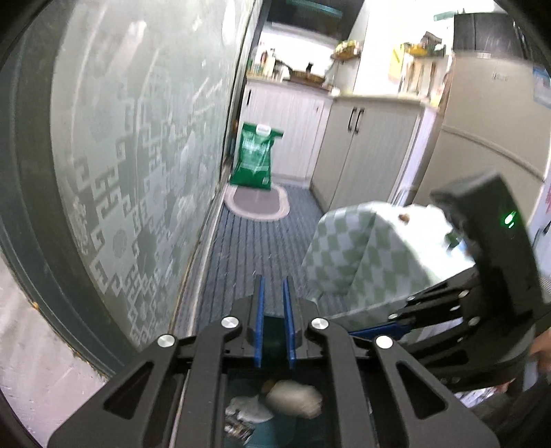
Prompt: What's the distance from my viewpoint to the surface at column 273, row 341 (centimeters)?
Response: 31.7 cm.

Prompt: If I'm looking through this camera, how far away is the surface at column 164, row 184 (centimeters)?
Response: 28.3 cm.

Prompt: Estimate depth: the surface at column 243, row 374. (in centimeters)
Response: 40.1 cm.

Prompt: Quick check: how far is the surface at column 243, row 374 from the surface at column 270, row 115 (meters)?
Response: 1.357 m.

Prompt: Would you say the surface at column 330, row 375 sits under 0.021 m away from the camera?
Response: No.

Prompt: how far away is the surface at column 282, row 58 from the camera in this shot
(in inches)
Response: 52.6 in.

